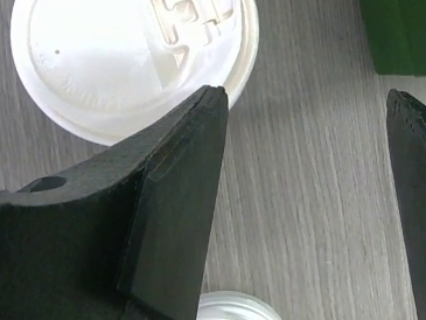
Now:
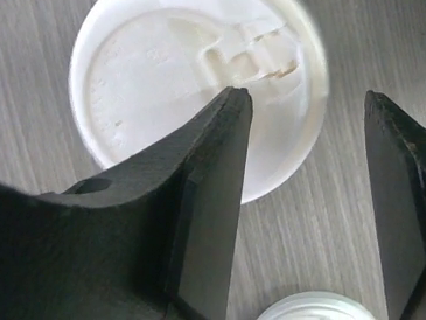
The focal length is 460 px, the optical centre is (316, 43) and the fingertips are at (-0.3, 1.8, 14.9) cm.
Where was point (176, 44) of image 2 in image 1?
out of view
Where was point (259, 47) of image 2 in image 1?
out of view
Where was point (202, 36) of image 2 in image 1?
out of view
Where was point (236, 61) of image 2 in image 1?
[179, 6]
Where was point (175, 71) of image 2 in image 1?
[121, 10]
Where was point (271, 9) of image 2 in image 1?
out of view
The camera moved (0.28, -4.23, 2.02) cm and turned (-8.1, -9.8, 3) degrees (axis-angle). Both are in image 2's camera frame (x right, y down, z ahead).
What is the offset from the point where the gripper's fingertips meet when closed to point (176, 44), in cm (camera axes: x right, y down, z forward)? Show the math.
Match in image 1: out of view, so can't triangulate
Estimated depth ≈ 15.0 cm
Right of the camera = (x - centre x) * depth / focal length = (176 - 316) * 15.0 / 460 = -4.6 cm
Down from the camera = (y - centre y) * depth / focal length = (44 - 43) * 15.0 / 460 = 0.0 cm
From the fingertips = (right, down, depth) - fingertips = (-4.6, 0.0, 15.0) - (-0.3, 1.8, 14.9) = (-4.3, -1.8, 0.1) cm
Would closing now pinch that exact spot? maybe
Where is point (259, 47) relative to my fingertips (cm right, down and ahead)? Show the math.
Match in image 1: out of view, so can't triangulate
Estimated depth ≈ 15.2 cm
Right of the camera = (x - centre x) * depth / focal length = (259 - 316) * 15.2 / 460 = -1.9 cm
Down from the camera = (y - centre y) * depth / focal length = (47 - 43) * 15.2 / 460 = 0.1 cm
From the fingertips = (right, down, depth) - fingertips = (-1.9, 0.1, 15.2) - (-0.3, 1.8, 14.9) = (-1.6, -1.7, 0.3) cm
Would closing now pinch that exact spot? maybe
